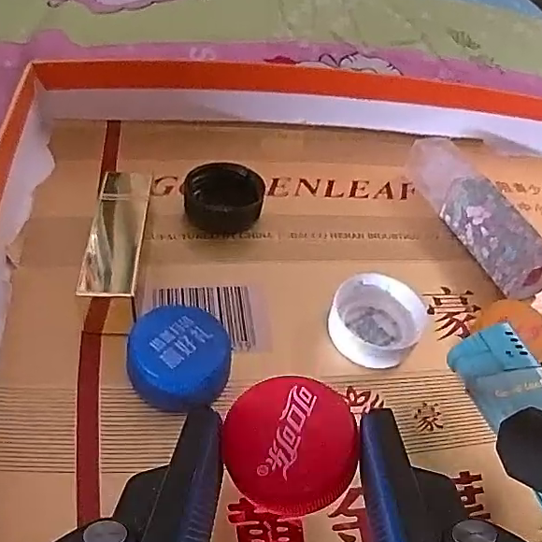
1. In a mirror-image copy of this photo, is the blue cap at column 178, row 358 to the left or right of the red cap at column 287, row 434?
Right.
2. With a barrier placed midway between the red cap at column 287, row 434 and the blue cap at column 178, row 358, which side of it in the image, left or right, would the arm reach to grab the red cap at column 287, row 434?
Right.
